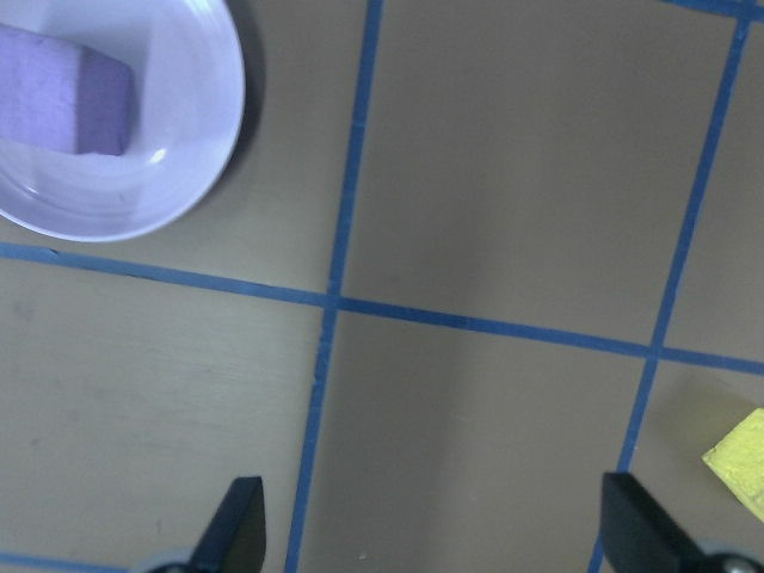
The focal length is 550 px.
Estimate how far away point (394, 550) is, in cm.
43.1
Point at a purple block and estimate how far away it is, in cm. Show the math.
Location: (60, 90)
Opposite edges: (49, 148), (73, 45)
Span in the image = √((73 - 49)² + (148 - 45)²) = 106 px
Actual span ≈ 5.7 cm
Depth = focal length × actual span / span in the image = 550 × 5.7 / 106 = 29.6 cm
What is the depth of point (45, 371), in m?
0.390
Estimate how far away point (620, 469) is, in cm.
42.6
